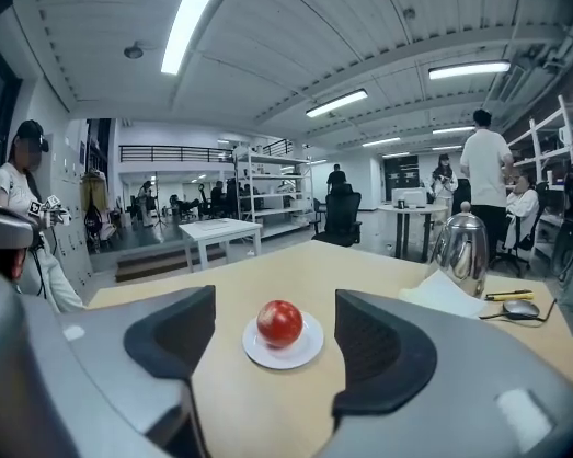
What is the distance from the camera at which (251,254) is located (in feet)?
9.39

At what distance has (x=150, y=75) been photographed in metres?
1.28

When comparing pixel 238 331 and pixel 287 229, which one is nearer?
pixel 238 331

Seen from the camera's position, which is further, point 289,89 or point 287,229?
point 287,229

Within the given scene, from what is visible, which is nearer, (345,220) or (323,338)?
(323,338)

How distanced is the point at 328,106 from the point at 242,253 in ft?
9.97

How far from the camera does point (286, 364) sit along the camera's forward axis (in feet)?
0.76

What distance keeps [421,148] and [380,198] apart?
206.4 centimetres

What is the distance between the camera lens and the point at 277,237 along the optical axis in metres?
3.97

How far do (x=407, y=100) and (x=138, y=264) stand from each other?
5853 mm

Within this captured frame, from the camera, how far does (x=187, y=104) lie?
229.5cm

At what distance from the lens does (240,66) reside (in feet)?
5.26

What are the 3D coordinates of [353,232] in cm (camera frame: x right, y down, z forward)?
(89.5, 6.1, 216.3)

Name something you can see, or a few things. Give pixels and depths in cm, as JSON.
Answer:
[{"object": "apple", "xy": [281, 323], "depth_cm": 24.8}]

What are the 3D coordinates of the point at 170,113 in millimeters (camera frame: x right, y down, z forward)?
(-2186, -2143, 2245)

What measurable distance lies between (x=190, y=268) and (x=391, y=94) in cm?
451.7

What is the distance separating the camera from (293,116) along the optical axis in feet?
11.28

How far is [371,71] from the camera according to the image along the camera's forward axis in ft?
5.17
